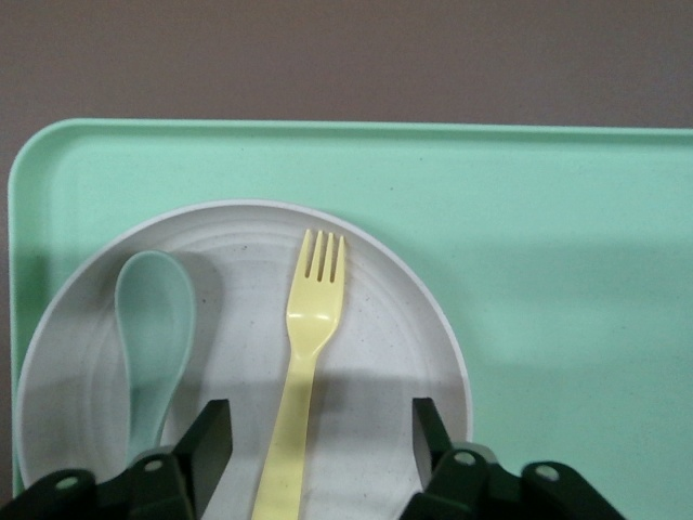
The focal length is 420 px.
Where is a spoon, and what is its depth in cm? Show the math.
Pixel: (155, 291)
Edge pixels: (151, 250), (164, 417)
Size in the image = sqrt((164 - 151)**2 + (417 - 250)**2) = 168 px
Actual size ~ 7.6 cm
Distance = focal length * actual size / size in the image = 420 * 7.6 / 168 = 19.0 cm
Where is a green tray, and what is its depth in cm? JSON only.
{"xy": [547, 237], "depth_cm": 20.9}
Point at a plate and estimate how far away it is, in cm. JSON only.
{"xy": [393, 352], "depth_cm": 20.6}
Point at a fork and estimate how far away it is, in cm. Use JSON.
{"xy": [316, 297], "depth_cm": 19.4}
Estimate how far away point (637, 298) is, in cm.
21.0
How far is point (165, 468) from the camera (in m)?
0.11
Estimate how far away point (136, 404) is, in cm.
18.9
